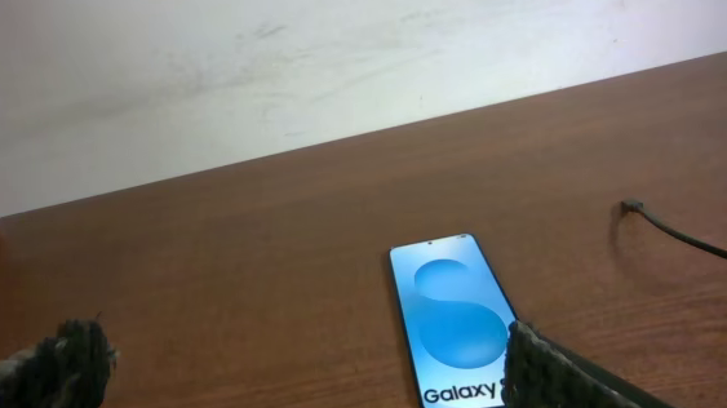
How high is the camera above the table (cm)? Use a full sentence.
The camera is 24.5 cm above the table.

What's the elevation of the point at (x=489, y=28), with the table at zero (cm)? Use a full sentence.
The point at (x=489, y=28) is 10.6 cm above the table.

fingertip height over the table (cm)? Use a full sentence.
The tool tip's height over the table is 17.0 cm.

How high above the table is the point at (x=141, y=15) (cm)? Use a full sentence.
Relative to the table, the height of the point at (x=141, y=15) is 23.1 cm.

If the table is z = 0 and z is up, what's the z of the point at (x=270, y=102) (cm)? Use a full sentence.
The point at (x=270, y=102) is 7.8 cm above the table.

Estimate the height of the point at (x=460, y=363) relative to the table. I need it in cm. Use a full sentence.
Relative to the table, the height of the point at (x=460, y=363) is 0.0 cm.

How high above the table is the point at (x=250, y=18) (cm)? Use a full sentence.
Measured up from the table, the point at (x=250, y=18) is at 19.2 cm.

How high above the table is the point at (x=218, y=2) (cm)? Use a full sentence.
The point at (x=218, y=2) is 22.0 cm above the table.

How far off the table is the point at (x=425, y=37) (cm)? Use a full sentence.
Relative to the table, the height of the point at (x=425, y=37) is 11.3 cm.

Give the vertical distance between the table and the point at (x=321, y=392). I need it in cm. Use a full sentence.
Relative to the table, the height of the point at (x=321, y=392) is 0.0 cm.

